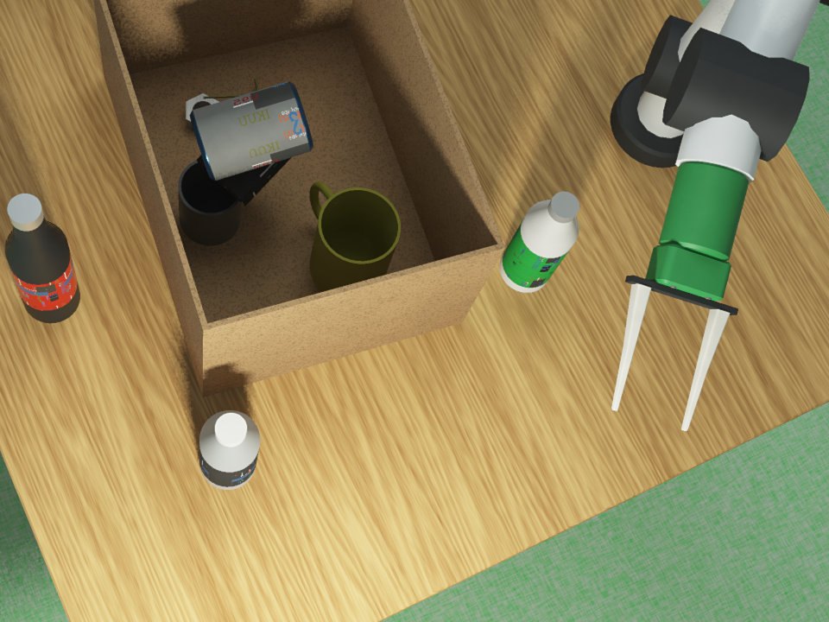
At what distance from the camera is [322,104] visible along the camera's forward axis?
150.8 centimetres

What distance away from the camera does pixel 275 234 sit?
144.3cm

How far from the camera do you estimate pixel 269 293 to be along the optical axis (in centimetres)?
141.8

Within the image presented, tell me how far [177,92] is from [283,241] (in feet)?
0.723

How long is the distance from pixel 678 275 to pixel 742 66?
7.19 inches

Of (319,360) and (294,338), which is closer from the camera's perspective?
(294,338)

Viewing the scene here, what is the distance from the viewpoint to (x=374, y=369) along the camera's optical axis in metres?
1.410

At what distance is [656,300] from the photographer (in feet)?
4.896

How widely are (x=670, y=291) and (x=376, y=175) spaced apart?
494 mm

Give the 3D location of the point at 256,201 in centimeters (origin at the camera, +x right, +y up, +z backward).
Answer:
(-17.9, 12.4, -145.3)

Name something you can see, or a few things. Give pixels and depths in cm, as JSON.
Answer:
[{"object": "bottle", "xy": [541, 243], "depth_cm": 135.1}, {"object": "can", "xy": [251, 130], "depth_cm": 127.0}]

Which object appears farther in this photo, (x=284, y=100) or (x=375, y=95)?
(x=375, y=95)

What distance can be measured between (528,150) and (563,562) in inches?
34.43

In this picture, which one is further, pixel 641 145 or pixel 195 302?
pixel 641 145

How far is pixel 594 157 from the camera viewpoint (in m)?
1.544

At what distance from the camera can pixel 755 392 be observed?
4.829 ft

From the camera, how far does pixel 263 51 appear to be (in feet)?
4.985

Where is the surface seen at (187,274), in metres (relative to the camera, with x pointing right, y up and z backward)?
(-0.208, 0.034, -1.181)
